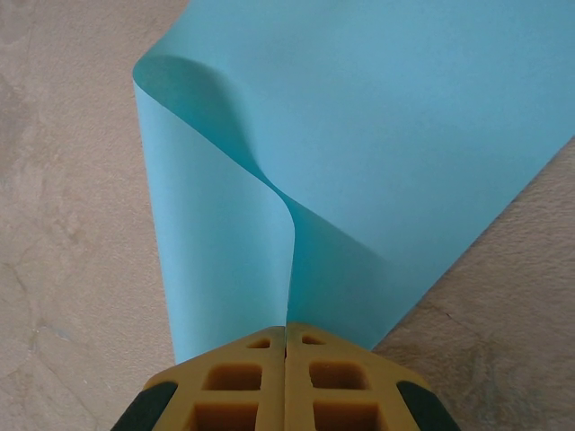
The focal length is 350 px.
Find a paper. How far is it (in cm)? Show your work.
Position in the image: (336, 145)
Edges: (149, 180), (529, 180)
Size in pixels = 529 - 149 = 380 px
Real size ≈ 10.1 cm
Depth = focal length · real size / size in pixels = 350 · 10.1 / 380 = 9.3 cm
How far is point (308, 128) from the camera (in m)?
0.090
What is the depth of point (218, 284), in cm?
10.2
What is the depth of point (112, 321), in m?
0.127
